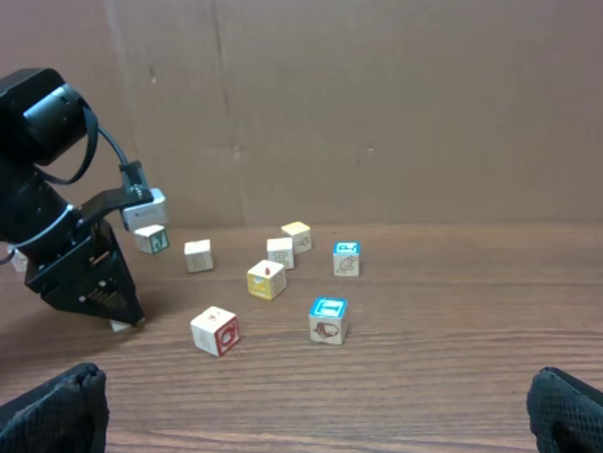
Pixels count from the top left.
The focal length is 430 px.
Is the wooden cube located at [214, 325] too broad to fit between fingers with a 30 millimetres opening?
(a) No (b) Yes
b
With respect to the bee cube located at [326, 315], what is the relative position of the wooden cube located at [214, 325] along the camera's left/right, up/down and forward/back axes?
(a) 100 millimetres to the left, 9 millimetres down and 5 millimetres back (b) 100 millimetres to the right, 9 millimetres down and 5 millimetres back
a
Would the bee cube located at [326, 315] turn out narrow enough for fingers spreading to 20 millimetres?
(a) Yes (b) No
b
